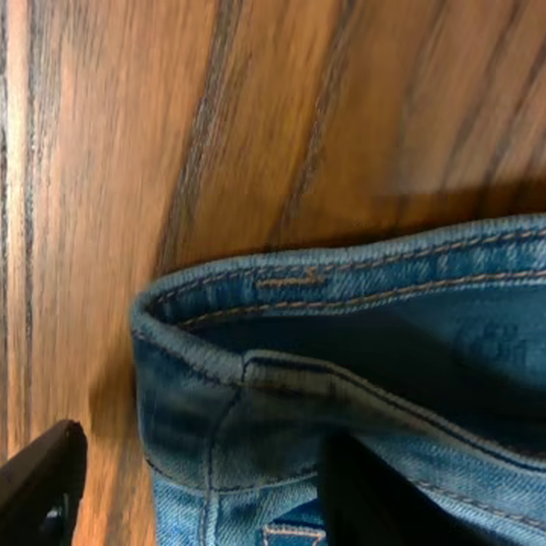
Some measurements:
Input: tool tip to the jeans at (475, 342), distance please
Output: 0.05 meters.
